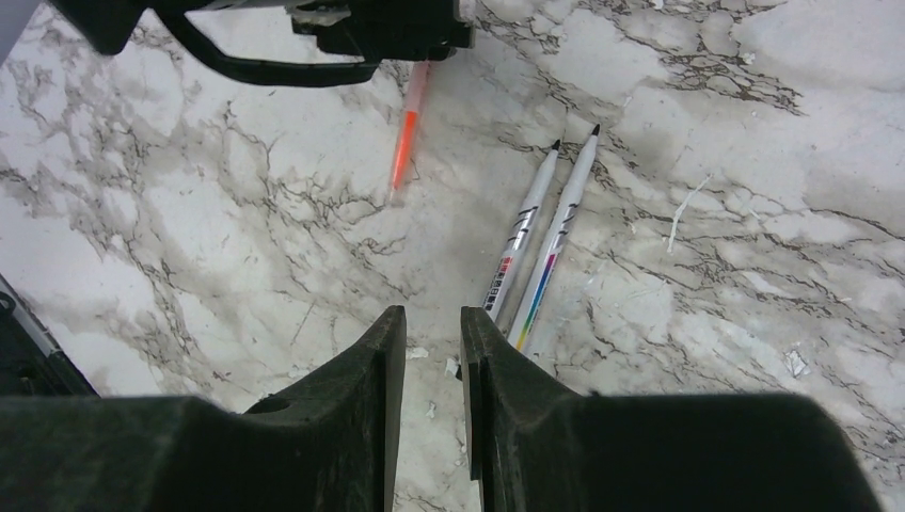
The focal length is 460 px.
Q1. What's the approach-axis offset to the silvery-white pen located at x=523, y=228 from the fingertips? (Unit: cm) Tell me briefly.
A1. It's 8.3 centimeters.

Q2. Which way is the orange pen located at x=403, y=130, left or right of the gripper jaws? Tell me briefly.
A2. My answer: left.

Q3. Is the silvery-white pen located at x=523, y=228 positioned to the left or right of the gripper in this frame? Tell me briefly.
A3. Should be right.

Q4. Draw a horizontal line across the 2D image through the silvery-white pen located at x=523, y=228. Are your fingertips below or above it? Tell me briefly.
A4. In the 2D image, the fingertips are below the silvery-white pen located at x=523, y=228.

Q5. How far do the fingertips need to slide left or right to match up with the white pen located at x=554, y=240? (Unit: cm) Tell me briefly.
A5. From here, 5.7 centimeters right.

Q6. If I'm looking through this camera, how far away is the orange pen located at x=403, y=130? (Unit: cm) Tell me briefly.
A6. Close to 27.2 centimeters.

